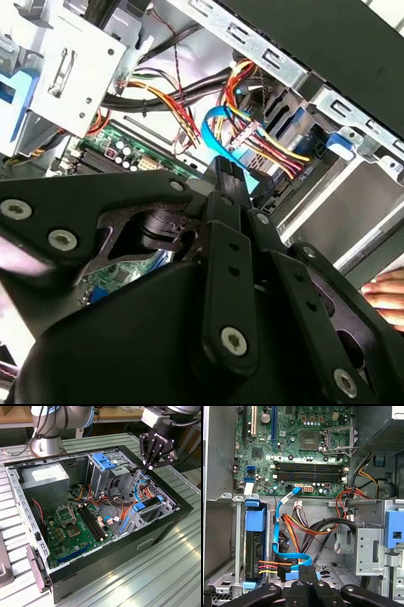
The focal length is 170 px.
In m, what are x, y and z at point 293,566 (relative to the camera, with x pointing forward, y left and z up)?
(0.185, 0.011, -0.068)

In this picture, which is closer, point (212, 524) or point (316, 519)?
point (212, 524)

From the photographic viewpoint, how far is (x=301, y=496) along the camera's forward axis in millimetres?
364

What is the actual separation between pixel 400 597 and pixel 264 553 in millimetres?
189

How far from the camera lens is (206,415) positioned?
0.198 m

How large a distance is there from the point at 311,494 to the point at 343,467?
0.288 ft

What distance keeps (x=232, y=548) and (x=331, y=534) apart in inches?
8.75

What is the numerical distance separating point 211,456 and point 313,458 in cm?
19.4

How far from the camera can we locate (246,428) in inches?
13.65

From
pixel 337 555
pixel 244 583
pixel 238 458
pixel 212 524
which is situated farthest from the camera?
pixel 337 555

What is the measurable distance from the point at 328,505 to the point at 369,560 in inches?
6.89

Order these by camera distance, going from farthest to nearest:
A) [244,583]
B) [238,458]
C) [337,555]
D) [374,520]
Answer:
1. [337,555]
2. [238,458]
3. [374,520]
4. [244,583]

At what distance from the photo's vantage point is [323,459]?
36.1 cm

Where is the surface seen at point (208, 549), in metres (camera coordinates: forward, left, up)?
(0.248, 0.147, -0.067)

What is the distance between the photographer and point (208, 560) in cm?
24.5

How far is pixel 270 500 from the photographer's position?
35.9 cm

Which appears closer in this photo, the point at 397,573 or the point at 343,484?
the point at 397,573

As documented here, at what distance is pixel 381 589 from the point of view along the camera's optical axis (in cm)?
21.8

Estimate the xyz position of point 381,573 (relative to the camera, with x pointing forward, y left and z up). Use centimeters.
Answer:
(21.6, -10.1, -8.7)

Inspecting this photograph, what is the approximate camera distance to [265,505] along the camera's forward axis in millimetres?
223

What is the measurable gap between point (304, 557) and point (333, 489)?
178mm

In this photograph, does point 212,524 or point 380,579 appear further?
point 212,524

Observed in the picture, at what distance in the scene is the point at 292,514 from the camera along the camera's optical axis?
36.4 cm
